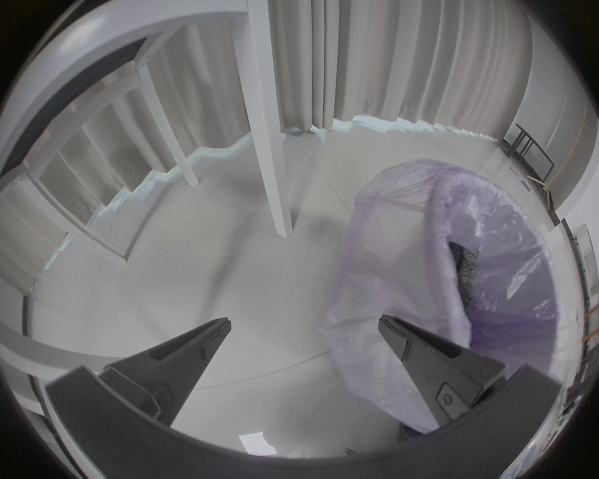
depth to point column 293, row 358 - 0.233 m.
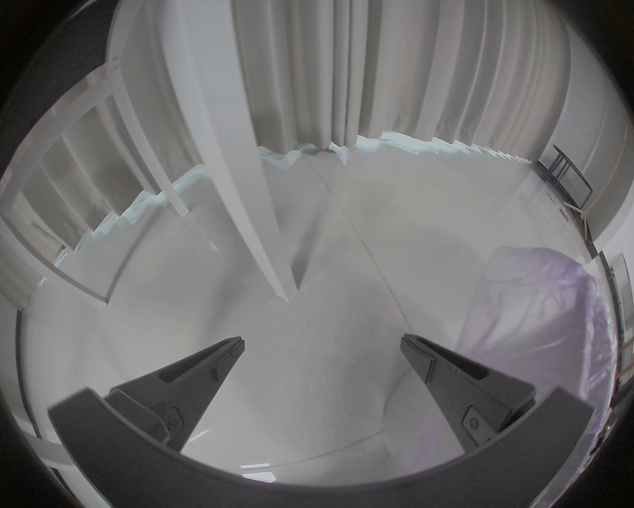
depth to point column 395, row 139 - 0.611 m.
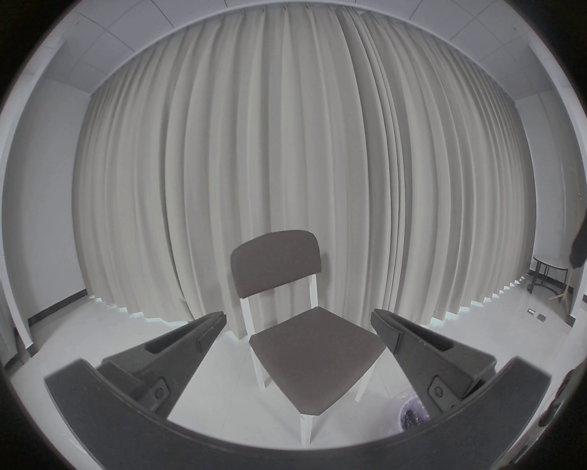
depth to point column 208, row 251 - 0.910 m.
